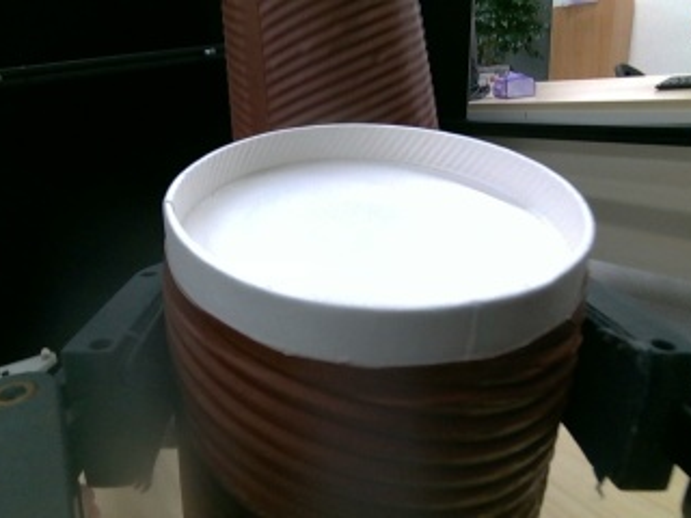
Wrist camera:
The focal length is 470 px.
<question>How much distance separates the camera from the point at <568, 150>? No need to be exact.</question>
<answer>1489 mm</answer>
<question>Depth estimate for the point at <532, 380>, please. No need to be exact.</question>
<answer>64 mm</answer>
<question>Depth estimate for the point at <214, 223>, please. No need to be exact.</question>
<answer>80 mm</answer>
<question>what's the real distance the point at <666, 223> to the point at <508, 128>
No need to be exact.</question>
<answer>548 mm</answer>
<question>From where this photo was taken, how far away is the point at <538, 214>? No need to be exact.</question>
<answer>86 mm</answer>
